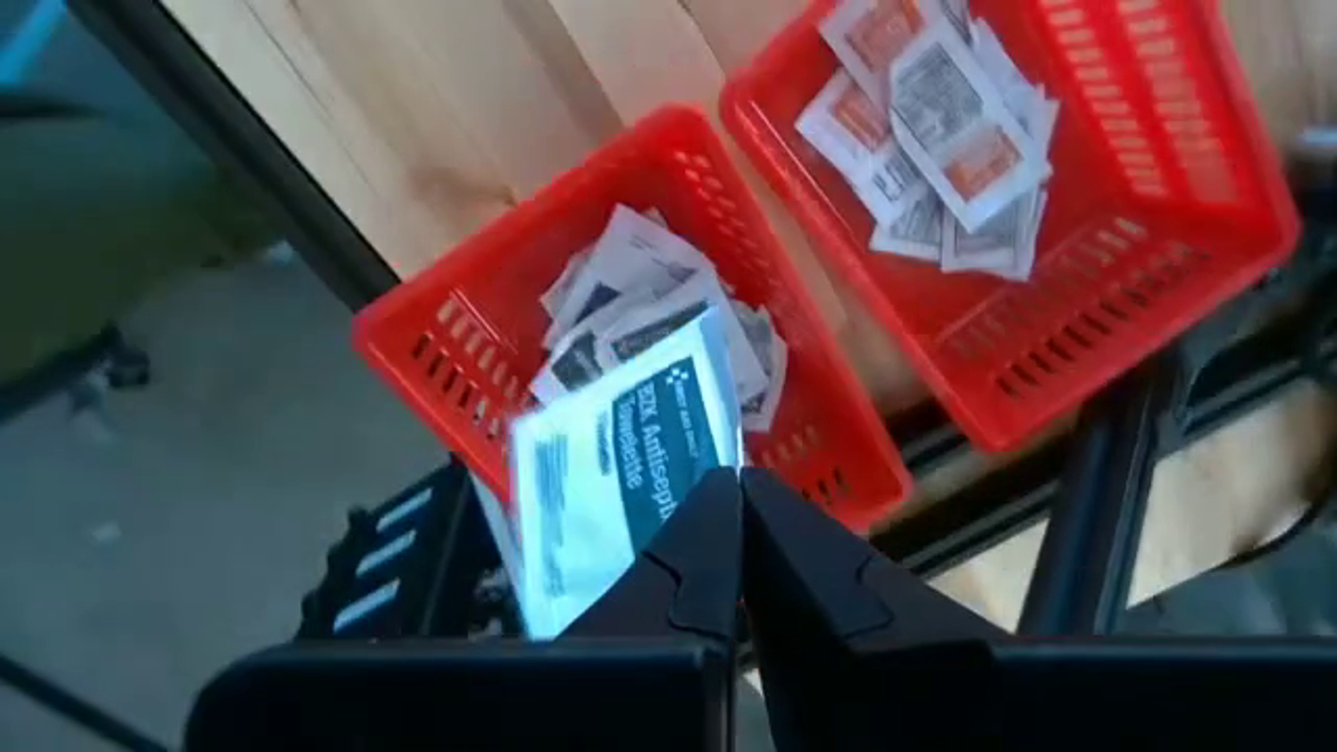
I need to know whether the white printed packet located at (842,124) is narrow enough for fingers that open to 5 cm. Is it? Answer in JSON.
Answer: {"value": true}
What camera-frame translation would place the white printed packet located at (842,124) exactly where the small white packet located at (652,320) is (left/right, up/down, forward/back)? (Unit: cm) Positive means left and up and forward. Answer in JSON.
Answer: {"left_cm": 6, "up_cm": -7, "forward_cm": 1}
